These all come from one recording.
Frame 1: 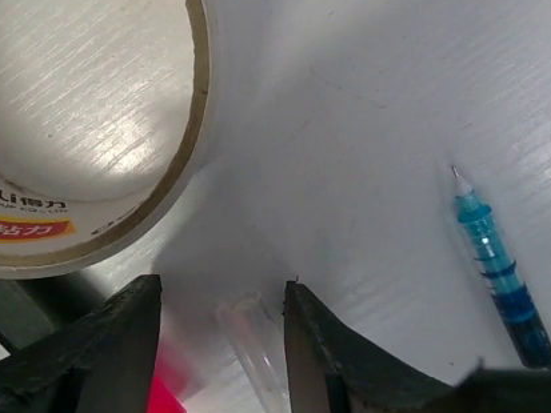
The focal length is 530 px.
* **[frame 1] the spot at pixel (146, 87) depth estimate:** 0.135 m
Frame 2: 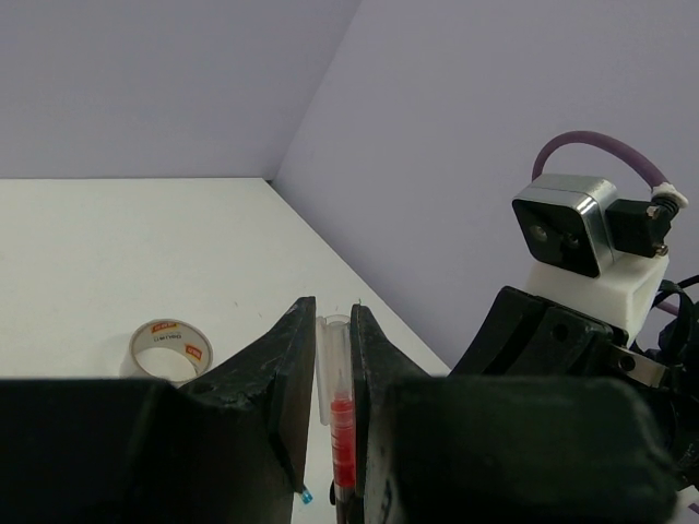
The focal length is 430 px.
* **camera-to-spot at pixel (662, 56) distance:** 0.548 m
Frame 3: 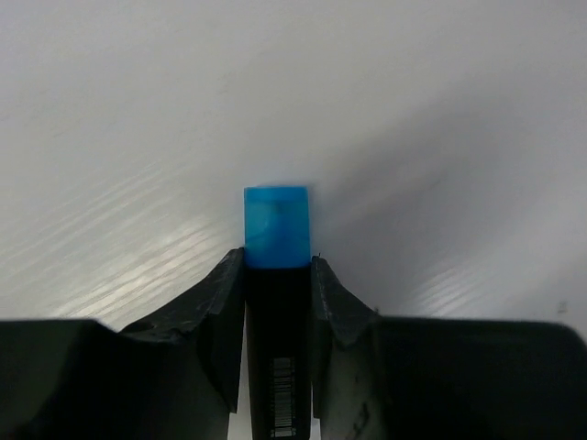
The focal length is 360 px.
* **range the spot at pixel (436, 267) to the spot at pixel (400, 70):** 0.087 m
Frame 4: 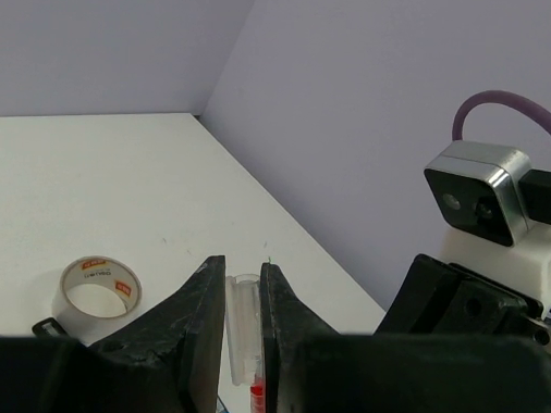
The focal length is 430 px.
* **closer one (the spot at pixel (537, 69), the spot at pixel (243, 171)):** the spot at pixel (537, 69)
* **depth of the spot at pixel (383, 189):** 0.748 m
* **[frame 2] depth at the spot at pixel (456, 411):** 0.033 m
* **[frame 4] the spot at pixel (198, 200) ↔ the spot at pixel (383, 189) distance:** 0.317 m
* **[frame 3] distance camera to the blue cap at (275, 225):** 0.136 m
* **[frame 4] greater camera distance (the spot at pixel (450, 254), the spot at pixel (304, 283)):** the spot at pixel (304, 283)
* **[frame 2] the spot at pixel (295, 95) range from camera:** 0.824 m
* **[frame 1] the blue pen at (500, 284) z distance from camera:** 0.145 m
